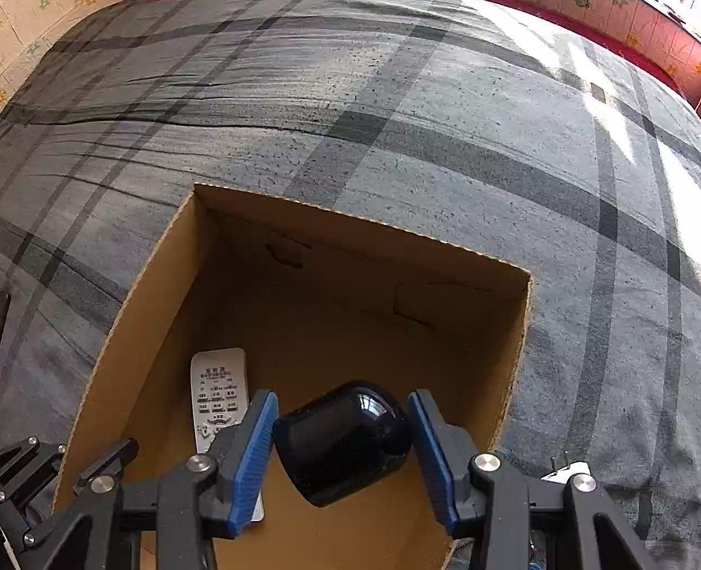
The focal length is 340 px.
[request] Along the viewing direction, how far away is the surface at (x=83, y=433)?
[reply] 0.148 meters.
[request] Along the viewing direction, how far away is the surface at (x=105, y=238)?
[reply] 0.340 meters.
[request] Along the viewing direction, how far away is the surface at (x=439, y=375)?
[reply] 0.252 meters.
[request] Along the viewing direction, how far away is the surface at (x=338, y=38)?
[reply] 0.473 meters.
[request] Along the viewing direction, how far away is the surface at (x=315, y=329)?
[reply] 0.275 meters.
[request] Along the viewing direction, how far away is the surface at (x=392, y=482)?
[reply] 0.220 meters.
